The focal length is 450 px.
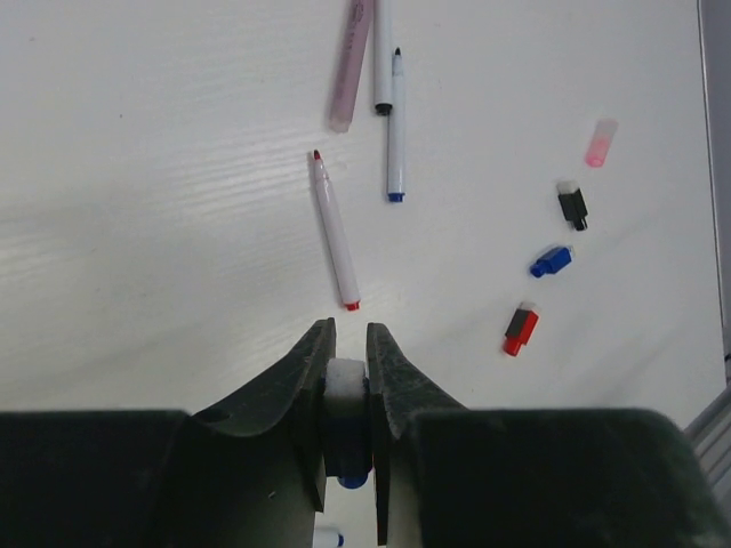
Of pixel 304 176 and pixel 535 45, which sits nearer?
pixel 304 176

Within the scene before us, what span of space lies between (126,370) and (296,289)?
3.43 inches

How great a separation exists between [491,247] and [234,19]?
204 mm

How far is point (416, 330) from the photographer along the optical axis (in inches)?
10.97

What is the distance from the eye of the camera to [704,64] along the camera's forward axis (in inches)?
17.36

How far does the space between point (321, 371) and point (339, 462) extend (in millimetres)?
23

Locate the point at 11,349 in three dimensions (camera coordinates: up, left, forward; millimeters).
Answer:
(-28, 142, 176)

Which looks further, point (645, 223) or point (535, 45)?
point (645, 223)

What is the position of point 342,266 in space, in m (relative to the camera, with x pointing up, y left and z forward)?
(0.008, 0.015, 0.245)

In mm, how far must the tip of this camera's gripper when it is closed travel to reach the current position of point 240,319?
93

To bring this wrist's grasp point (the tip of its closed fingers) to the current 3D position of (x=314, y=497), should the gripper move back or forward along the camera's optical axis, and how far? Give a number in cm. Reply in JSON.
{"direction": "back", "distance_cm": 5.3}

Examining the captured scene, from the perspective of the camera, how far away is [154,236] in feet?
0.654

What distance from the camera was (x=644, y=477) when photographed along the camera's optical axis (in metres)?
0.030

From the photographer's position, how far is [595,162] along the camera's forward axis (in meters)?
0.353

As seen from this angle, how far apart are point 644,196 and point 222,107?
37.3 cm

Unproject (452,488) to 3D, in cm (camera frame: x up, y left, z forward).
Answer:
(-1.4, -0.6, 3.0)

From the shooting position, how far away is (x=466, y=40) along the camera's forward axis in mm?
283

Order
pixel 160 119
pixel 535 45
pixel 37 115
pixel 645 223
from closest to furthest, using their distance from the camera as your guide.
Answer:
pixel 37 115 < pixel 160 119 < pixel 535 45 < pixel 645 223

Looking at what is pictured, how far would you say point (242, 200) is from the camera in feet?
0.716

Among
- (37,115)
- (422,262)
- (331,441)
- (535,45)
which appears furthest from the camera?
(535,45)

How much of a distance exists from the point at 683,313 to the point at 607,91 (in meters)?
0.247

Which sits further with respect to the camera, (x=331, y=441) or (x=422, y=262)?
(x=422, y=262)

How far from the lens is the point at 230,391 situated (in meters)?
0.222

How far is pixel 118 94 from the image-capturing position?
0.616ft

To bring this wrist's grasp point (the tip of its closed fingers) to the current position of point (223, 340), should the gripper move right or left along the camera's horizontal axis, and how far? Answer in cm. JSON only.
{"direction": "left", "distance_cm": 6.5}

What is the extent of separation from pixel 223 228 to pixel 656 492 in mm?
209

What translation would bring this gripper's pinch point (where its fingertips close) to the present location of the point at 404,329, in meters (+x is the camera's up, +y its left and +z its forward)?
(-0.014, -0.028, 0.125)
